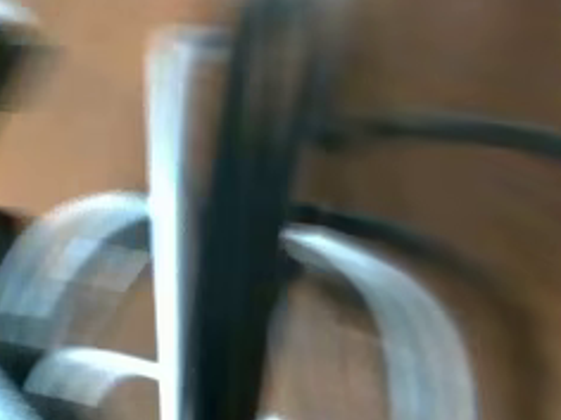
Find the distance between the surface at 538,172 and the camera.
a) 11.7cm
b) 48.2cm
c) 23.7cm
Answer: c) 23.7cm
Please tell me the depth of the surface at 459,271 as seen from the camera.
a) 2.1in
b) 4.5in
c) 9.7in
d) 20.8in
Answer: c) 9.7in
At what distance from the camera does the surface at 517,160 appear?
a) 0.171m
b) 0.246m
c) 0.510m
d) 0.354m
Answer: b) 0.246m
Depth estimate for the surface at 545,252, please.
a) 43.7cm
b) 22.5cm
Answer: b) 22.5cm
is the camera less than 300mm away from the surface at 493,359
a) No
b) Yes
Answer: b) Yes
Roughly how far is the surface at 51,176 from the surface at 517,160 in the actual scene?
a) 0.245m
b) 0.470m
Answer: b) 0.470m
